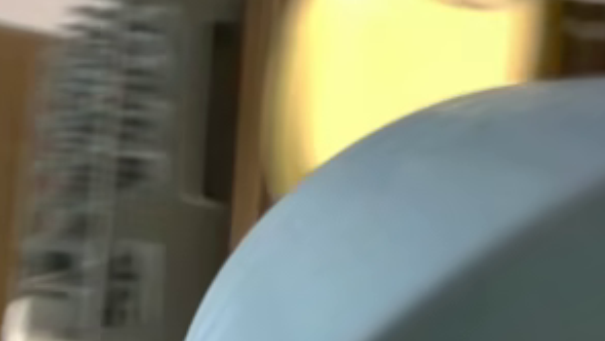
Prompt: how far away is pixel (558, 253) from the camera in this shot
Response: 10.4 centimetres

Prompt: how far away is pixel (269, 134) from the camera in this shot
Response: 45.3 centimetres

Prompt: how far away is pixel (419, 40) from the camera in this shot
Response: 33.3 centimetres

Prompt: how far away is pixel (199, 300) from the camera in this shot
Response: 48.0 centimetres

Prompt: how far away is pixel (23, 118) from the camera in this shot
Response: 106.8 centimetres

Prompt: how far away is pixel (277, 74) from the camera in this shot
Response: 44.6 centimetres

